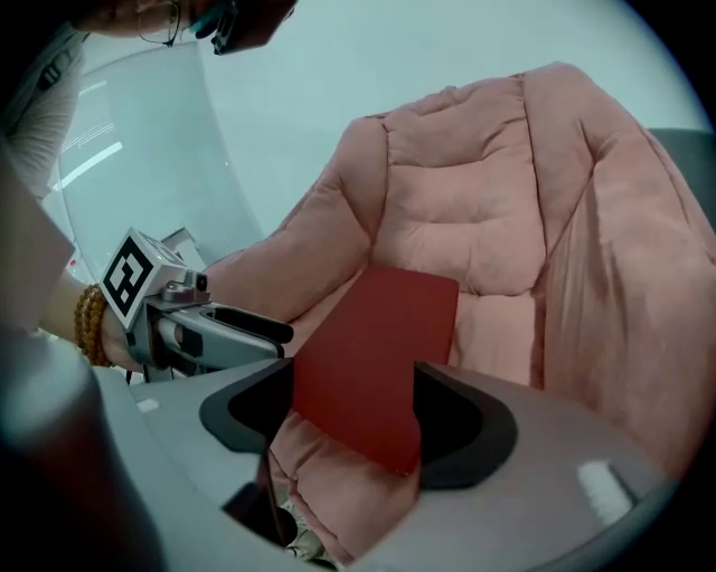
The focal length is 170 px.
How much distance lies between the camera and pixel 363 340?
20.5cm

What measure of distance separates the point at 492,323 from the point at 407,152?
409 millimetres

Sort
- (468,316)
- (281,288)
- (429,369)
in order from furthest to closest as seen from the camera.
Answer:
(281,288) → (468,316) → (429,369)

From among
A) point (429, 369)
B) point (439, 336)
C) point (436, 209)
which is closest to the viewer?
point (429, 369)

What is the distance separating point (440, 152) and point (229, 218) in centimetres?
115.8

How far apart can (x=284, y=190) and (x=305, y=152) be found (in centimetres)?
30.4

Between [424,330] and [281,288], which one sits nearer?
[424,330]

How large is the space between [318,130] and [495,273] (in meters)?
0.836

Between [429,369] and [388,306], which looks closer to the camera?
[429,369]

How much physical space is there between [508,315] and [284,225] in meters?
0.430

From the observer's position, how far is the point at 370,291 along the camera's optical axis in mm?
275

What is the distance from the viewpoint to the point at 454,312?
213 mm

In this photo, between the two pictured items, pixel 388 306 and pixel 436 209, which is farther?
pixel 436 209

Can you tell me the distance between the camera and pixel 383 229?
395mm

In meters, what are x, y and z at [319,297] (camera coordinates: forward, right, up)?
(0.327, -0.078, -0.031)

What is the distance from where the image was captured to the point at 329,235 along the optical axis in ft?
1.151

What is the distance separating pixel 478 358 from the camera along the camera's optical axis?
16.7cm

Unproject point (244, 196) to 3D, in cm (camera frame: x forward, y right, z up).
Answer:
(90.2, -73.6, 55.2)

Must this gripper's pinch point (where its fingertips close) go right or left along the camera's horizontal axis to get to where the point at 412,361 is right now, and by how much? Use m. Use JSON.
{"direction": "right", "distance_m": 0.066}

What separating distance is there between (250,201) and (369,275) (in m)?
1.098

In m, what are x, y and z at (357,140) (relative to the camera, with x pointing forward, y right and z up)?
(0.382, -0.005, 0.385)

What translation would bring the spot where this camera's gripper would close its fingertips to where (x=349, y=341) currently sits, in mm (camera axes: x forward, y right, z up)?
(101, -5, -22)

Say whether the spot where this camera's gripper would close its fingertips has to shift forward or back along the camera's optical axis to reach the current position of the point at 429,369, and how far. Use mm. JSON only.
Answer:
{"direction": "back", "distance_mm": 34}

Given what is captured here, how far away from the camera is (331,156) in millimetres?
406

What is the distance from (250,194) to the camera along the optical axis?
3.056ft

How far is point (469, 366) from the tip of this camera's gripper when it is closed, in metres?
0.156

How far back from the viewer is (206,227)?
79.6 cm
